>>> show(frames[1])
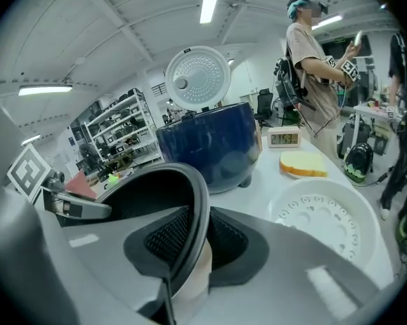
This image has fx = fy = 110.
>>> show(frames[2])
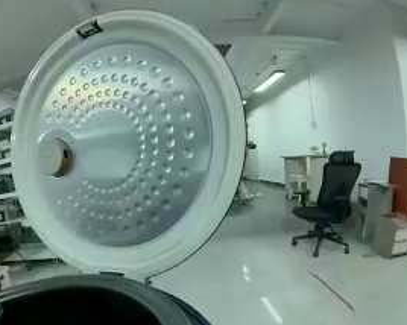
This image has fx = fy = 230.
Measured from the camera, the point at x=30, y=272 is 1996mm away.
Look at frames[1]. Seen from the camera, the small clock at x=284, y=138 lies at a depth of 361mm.
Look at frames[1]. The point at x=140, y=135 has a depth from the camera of 2517mm.
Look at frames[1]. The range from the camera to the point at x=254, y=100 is 3207mm.
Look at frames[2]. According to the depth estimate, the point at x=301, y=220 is 3272mm from the camera.
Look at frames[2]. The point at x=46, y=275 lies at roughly 1927mm from the camera.
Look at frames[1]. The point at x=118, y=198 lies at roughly 154mm from the camera.
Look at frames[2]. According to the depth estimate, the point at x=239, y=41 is 3106mm from the camera.
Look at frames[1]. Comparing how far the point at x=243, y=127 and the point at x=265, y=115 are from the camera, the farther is the point at x=265, y=115.
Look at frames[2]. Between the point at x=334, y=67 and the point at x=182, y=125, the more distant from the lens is the point at x=334, y=67.
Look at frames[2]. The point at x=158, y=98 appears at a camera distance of 209mm.
